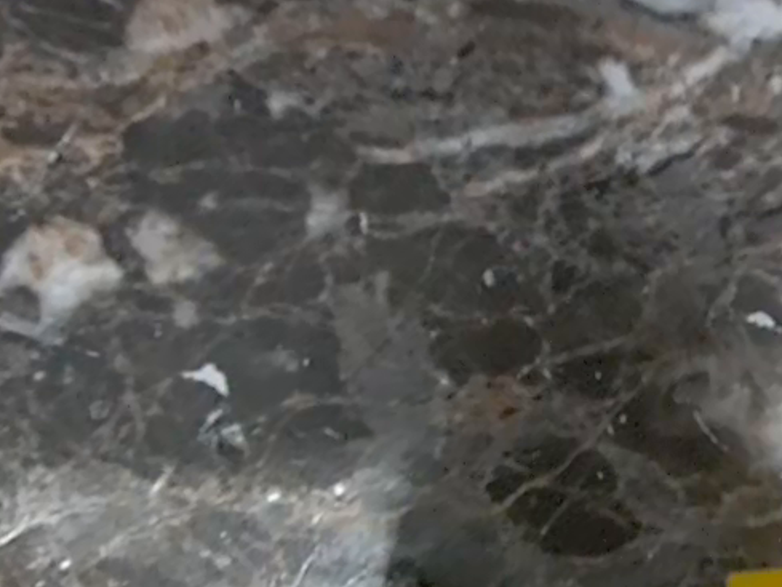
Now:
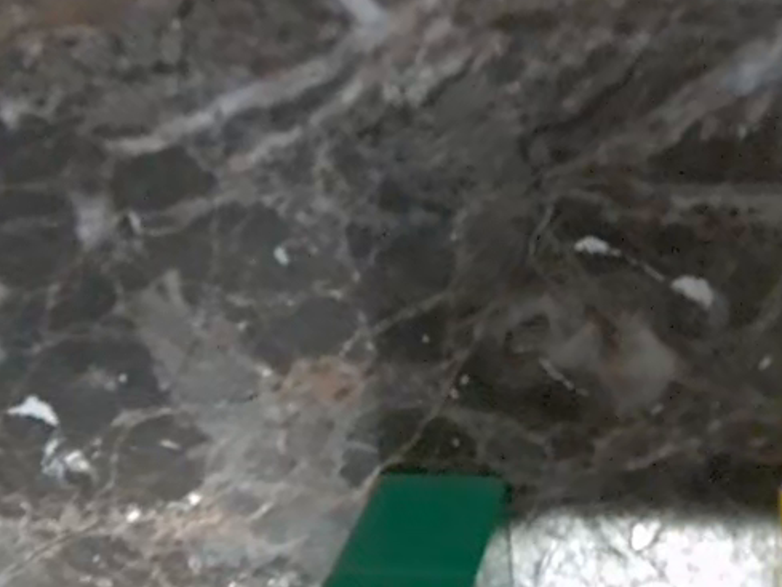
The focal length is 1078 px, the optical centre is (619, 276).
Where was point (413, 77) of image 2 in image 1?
[646, 148]
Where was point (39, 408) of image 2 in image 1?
[213, 377]
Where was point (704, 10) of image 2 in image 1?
out of view
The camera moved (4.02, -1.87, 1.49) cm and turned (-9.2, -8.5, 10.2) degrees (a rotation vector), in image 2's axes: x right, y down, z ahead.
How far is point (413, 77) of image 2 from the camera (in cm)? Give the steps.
Same point in image 1: (646, 148)
Lens distortion: small, but non-square pixels can throw off triangulation
Estimated depth ~ 11.4 cm
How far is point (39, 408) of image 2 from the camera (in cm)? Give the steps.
Same point in image 1: (213, 377)
Lens distortion: small, but non-square pixels can throw off triangulation
Estimated depth ~ 13.1 cm
